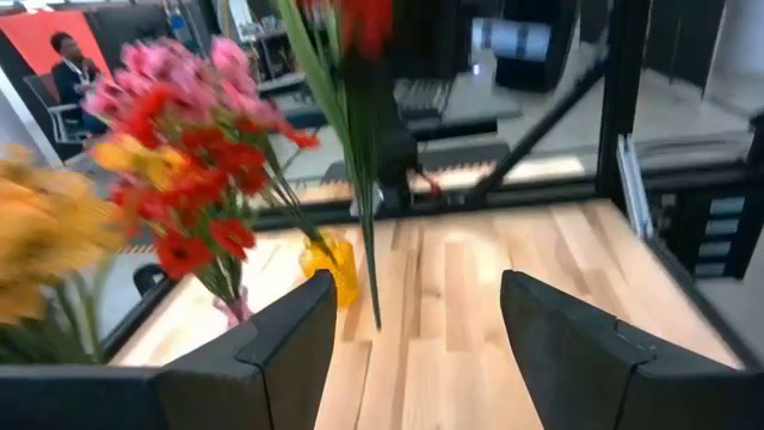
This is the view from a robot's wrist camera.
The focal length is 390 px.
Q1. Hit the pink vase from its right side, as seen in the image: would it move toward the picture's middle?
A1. no

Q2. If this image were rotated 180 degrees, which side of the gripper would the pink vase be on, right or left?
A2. right

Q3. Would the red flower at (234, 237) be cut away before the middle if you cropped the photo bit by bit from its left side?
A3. yes

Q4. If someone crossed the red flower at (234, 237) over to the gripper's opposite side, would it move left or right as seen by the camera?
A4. right

